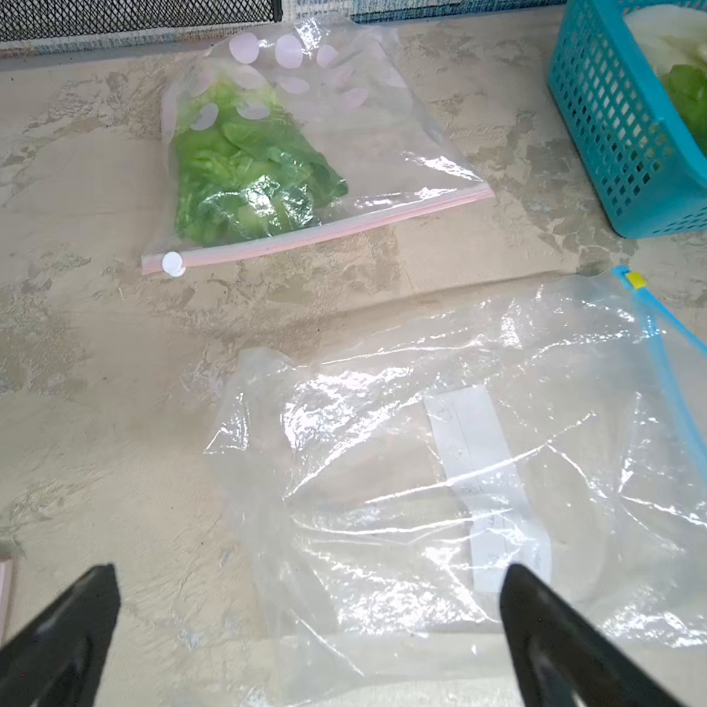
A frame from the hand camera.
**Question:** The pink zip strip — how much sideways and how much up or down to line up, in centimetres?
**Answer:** left by 6.6, up by 1.6

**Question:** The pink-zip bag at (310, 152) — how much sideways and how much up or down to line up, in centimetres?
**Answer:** right by 0.1, up by 7.6

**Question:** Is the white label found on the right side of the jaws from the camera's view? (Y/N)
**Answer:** Y

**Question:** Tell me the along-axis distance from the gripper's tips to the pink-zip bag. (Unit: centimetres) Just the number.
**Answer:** 25.7

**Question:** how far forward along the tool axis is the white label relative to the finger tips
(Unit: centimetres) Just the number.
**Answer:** 13.6

